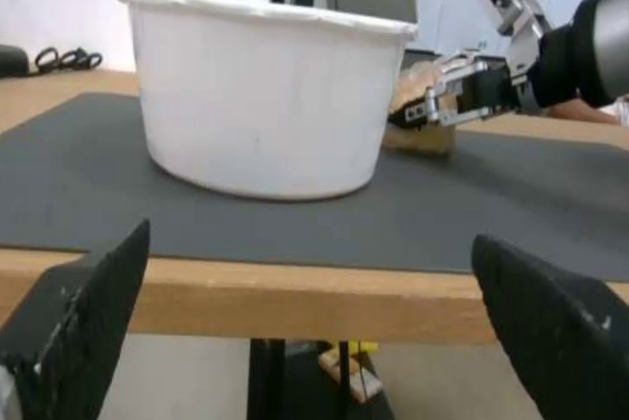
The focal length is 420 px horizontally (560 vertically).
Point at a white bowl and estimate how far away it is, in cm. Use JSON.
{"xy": [264, 97], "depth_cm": 25.6}
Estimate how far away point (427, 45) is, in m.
2.693
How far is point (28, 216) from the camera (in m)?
0.242
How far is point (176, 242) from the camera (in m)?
0.235
